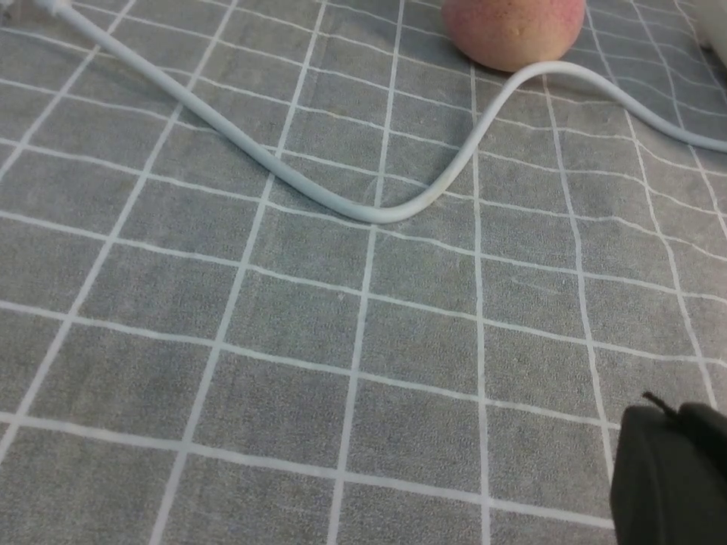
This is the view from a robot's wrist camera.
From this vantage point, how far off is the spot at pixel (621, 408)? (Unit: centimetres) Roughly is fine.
25 centimetres
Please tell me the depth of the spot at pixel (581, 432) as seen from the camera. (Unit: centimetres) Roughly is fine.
24 centimetres
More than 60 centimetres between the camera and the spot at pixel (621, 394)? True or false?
false
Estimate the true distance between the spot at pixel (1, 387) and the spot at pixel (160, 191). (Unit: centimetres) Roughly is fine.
9 centimetres
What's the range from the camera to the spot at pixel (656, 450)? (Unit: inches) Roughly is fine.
4 inches
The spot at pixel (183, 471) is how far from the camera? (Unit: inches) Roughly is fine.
7 inches
